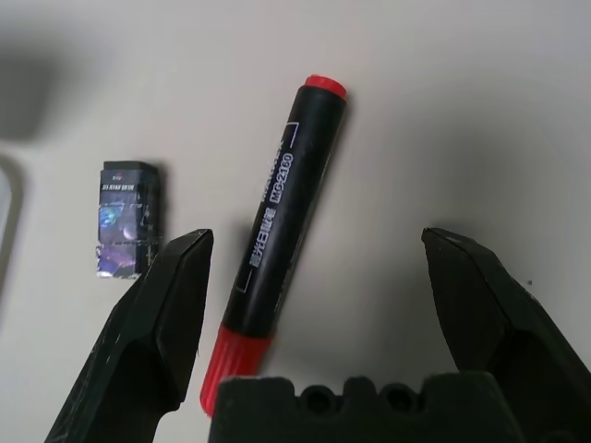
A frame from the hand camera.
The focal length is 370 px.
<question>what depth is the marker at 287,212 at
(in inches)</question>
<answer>4.9in.</answer>
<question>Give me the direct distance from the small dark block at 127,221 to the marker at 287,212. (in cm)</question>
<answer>I get 5.8cm.</answer>
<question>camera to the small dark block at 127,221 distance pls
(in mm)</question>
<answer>It's about 130mm away.</answer>
